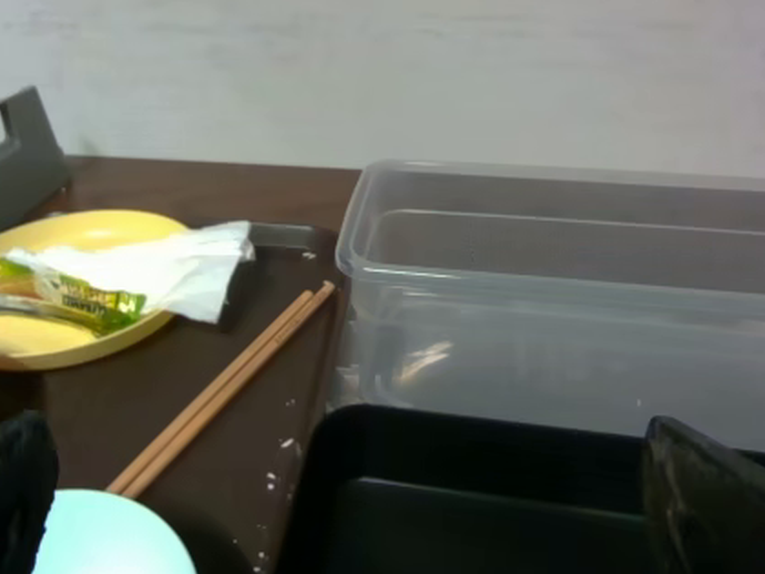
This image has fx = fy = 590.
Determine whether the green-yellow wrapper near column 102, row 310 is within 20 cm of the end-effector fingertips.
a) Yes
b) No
b
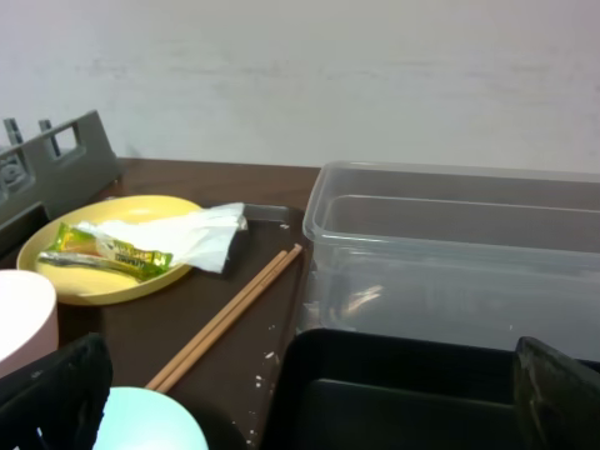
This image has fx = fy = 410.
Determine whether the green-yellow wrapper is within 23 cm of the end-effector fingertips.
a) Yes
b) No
b
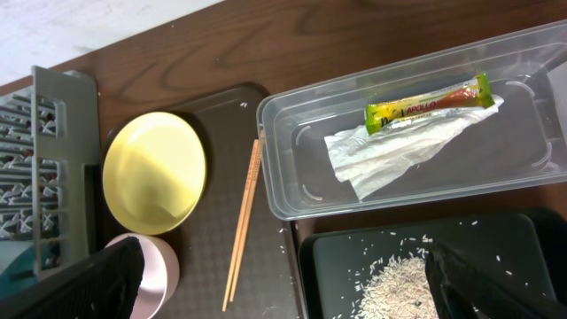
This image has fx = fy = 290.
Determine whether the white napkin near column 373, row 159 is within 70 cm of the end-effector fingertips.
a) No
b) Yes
b
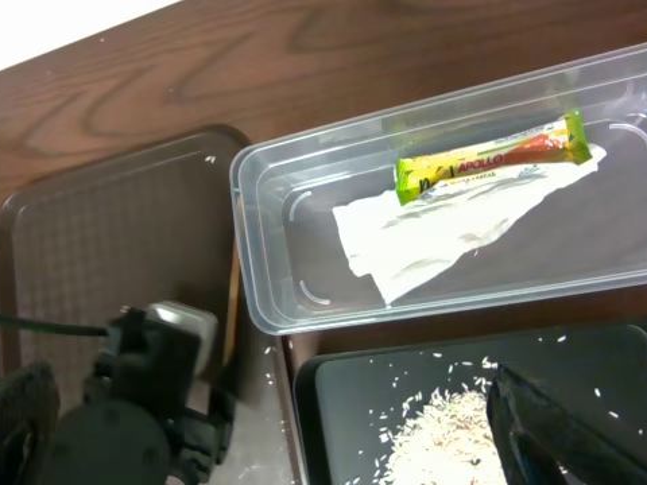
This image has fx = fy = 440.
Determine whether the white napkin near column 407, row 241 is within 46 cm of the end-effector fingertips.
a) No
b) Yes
b
